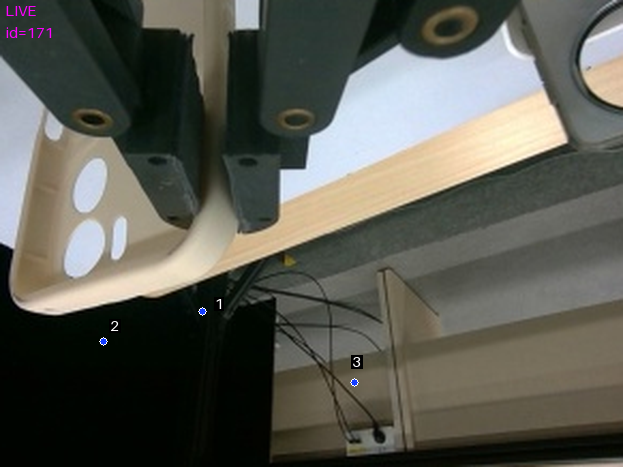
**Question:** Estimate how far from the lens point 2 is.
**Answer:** Roughly 1.18m.

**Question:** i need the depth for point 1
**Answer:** Somewhere near 1.53m.

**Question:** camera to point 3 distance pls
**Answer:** About 1.71m.

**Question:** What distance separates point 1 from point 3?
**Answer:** 0.61m

